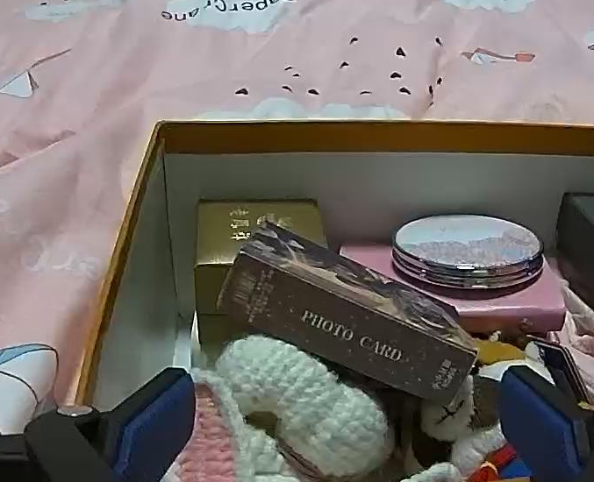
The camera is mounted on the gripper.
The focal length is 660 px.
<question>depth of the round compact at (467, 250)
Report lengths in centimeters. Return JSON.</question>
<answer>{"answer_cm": 27.8}</answer>
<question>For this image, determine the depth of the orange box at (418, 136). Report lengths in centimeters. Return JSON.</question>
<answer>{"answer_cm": 30.8}</answer>
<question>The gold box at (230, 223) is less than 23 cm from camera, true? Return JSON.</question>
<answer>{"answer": false}</answer>
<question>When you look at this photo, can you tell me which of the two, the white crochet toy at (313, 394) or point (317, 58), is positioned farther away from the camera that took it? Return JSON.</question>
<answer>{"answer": "point (317, 58)"}</answer>
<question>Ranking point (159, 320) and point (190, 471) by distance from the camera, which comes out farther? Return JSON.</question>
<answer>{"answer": "point (159, 320)"}</answer>
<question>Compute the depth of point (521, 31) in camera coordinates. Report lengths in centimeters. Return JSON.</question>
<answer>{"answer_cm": 73.3}</answer>
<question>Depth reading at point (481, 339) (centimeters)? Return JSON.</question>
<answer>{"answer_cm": 25.5}</answer>
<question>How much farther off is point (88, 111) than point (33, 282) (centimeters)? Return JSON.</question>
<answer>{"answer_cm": 20.9}</answer>
